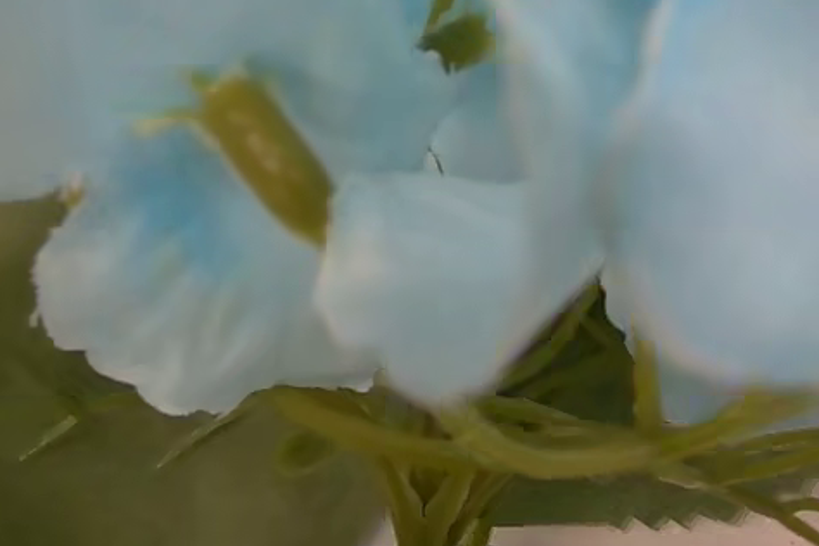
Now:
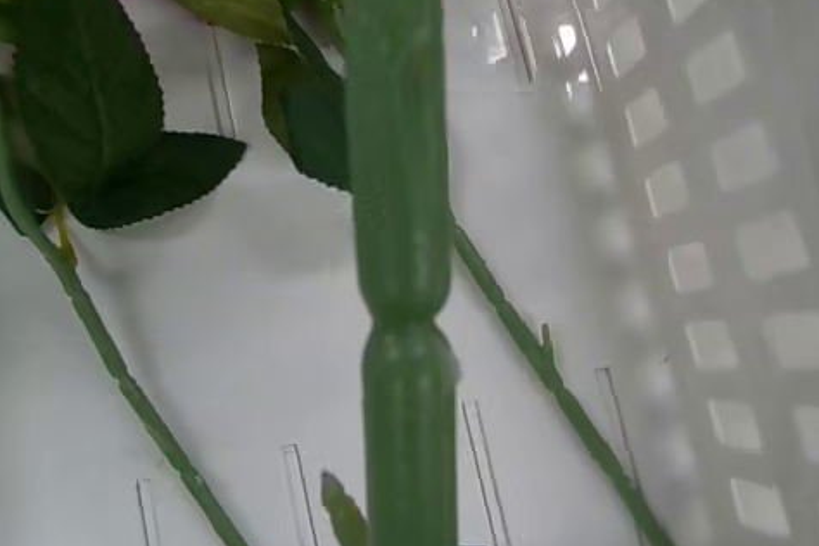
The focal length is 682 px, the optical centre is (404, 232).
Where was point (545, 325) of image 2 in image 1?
out of view
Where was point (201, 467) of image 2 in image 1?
out of view
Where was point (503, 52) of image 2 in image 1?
out of view
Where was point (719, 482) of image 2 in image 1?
out of view
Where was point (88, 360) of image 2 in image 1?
out of view
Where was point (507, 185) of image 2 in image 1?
out of view
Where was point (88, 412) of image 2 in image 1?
out of view
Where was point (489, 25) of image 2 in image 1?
out of view
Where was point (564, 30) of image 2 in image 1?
out of view
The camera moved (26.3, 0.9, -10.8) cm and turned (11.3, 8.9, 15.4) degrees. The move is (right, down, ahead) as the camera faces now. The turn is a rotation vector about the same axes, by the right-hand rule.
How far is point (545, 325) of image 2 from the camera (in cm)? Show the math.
In image 1: out of view, so can't triangulate
Depth by eye: about 22.7 cm
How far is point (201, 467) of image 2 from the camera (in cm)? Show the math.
In image 1: out of view, so can't triangulate
Depth by eye: about 21.3 cm
